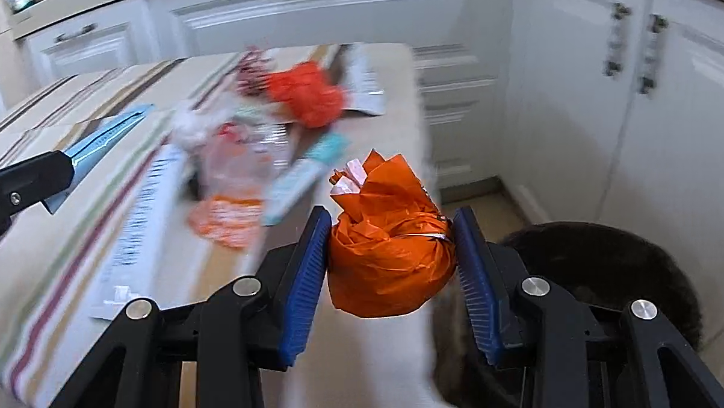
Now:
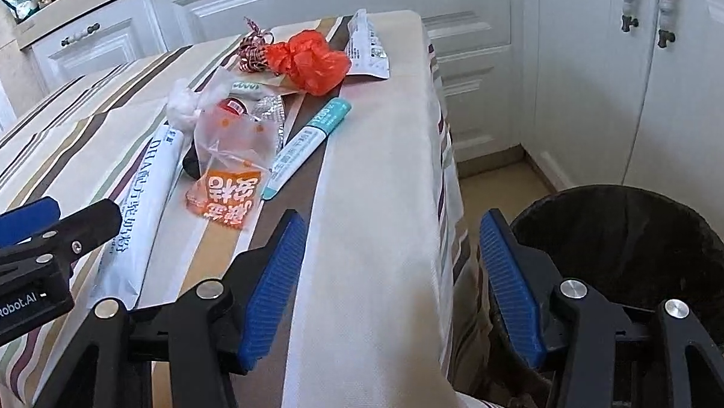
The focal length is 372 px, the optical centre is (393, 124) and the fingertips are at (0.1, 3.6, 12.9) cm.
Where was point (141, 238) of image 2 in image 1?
[150, 254]
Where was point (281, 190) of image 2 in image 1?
[284, 217]
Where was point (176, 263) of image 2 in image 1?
[181, 280]
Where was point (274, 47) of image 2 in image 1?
[275, 77]
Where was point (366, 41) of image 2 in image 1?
[363, 76]
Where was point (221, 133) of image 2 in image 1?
[225, 159]
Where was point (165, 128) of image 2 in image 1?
[169, 148]
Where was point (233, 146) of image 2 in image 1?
[236, 173]
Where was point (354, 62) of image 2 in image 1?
[351, 97]
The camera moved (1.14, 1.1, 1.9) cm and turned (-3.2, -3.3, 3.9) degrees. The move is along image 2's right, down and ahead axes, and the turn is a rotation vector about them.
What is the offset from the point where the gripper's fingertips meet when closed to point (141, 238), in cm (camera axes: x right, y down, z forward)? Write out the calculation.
Match in image 1: (150, 254)
Lens distortion: large, but it mostly cancels out here
Without the rotation = (150, 254) rotated by (3.2, 3.3, -3.9) degrees = (192, 242)
Parallax in x = 192 - 141 = 51 px
Pixels from centre = 192 - 393 = -201 px
Depth = (focal length × move right - pixels from centre × move ahead) / parallax = (372 × 1.14 - (-201) × 1.9) / 51 = (424.08 - (-381.9)) / 51 = 805.98 / 51 = 15.8 cm
Right of the camera ≈ -13.4 cm
Down from the camera ≈ 6.1 cm
Offset = (right, down, depth) - fingertips = (-13.4, 6.1, 15.8) - (0.1, 3.6, 12.9) = (-13.5, 2.5, 2.9) cm
Would the fingertips close on that exact spot? no
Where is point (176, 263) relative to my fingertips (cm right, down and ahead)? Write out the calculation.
Match in image 1: (181, 280)
Lens distortion: large, but it mostly cancels out here
Without the rotation = (181, 280) rotated by (3.2, 3.3, -3.9) degrees = (222, 265)
Parallax in x = 222 - 176 = 46 px
Pixels from centre = 222 - 393 = -171 px
Depth = (focal length × move right - pixels from centre × move ahead) / parallax = (372 × 1.14 - (-171) × 1.9) / 46 = (424.08 - (-324.9)) / 46 = 748.98 / 46 = 16.3 cm
Right of the camera ≈ -11.6 cm
Down from the camera ≈ 7.4 cm
Offset = (right, down, depth) - fingertips = (-11.6, 7.4, 16.3) - (0.1, 3.6, 12.9) = (-11.7, 3.8, 3.4) cm
Would the fingertips close on that exact spot? no
